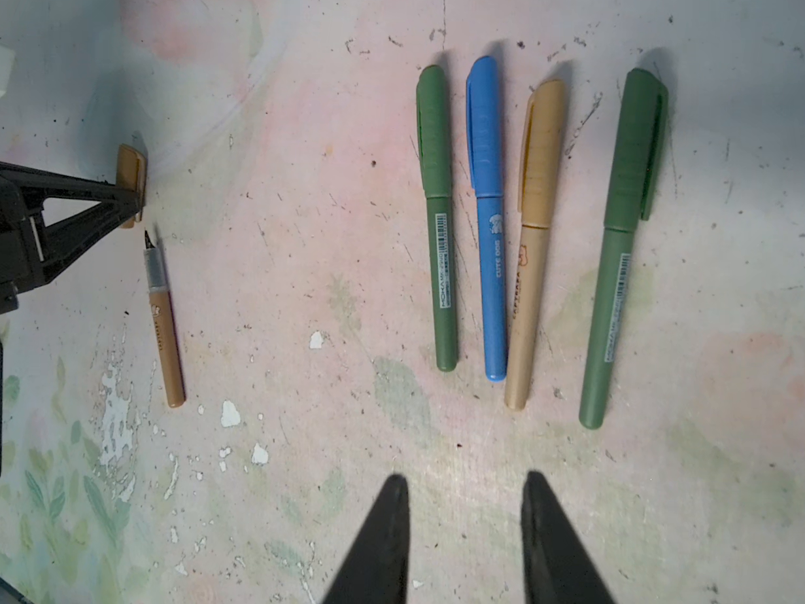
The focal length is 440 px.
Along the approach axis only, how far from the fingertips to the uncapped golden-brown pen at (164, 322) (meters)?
0.200 m.
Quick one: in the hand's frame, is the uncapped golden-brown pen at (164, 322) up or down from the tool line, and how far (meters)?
Down 0.107 m.
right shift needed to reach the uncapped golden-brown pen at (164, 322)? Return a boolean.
False
